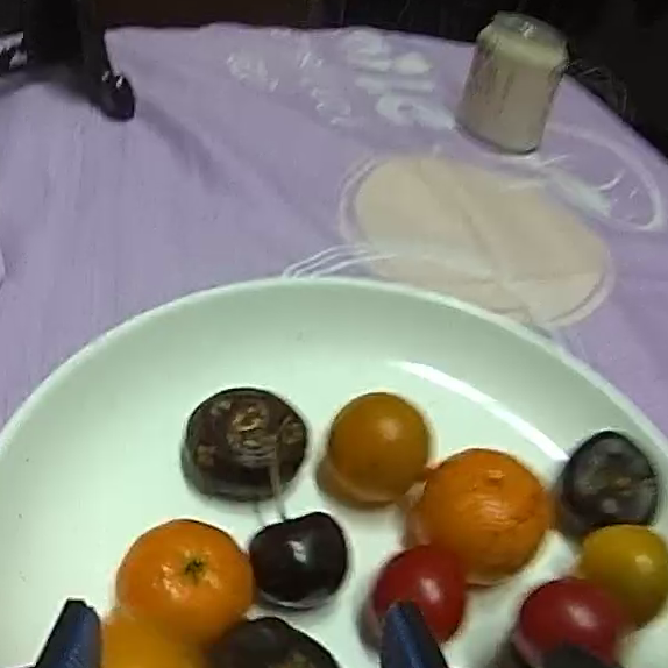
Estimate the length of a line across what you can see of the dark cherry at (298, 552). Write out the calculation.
Real span ≈ 2.7 cm
Edge pixels: (290, 519), (312, 607)
Span in pixels = √((312 - 290)² + (607 - 519)²) = 91 px
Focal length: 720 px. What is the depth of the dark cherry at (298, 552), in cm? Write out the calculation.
Distance from the camera = focal length · real span / span in pixels = 720 · 2.7 / 91 = 21.4 cm
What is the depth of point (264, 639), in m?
0.17
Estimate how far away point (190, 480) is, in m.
0.24
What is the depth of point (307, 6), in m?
1.01
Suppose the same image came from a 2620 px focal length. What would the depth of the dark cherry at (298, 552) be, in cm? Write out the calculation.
Distance from the camera = focal length · real span / span in pixels = 2620 · 2.7 / 91 = 77.7 cm
